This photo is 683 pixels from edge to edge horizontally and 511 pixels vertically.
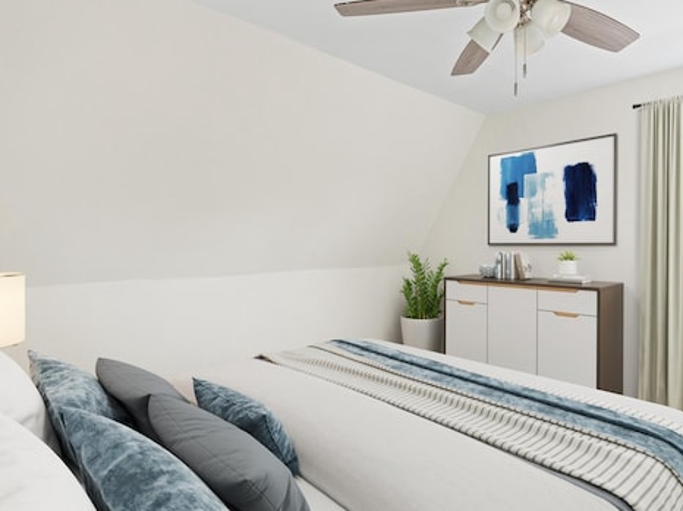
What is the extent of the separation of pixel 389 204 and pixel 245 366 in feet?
8.27

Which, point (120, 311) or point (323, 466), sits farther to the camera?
point (120, 311)

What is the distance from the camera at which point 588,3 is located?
2352 mm

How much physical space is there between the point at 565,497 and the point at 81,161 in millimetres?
2728

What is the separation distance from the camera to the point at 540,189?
3.96m

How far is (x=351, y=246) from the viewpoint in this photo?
4.47m

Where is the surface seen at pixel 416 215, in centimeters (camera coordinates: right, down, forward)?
(76, -40, 474)

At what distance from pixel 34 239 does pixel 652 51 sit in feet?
12.8

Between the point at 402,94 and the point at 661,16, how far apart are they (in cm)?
173

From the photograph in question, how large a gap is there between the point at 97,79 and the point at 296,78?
1.12 metres

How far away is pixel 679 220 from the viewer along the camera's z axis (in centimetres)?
311

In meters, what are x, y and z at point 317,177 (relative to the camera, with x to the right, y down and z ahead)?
(-0.18, -0.60, 3.73)

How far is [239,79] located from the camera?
9.37 feet

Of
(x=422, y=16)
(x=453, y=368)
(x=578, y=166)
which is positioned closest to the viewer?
(x=453, y=368)

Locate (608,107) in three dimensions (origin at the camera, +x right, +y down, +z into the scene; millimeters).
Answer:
(2060, -1139, 3531)

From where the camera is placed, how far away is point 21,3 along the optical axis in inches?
83.0

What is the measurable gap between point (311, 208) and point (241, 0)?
5.73 feet

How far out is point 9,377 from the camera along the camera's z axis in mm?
1269

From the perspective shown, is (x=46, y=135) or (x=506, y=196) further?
(x=506, y=196)

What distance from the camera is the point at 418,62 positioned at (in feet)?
10.3

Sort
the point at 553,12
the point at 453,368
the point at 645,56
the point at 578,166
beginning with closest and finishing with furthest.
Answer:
the point at 553,12
the point at 453,368
the point at 645,56
the point at 578,166

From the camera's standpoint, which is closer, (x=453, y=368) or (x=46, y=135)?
(x=453, y=368)

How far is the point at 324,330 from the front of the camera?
440 centimetres
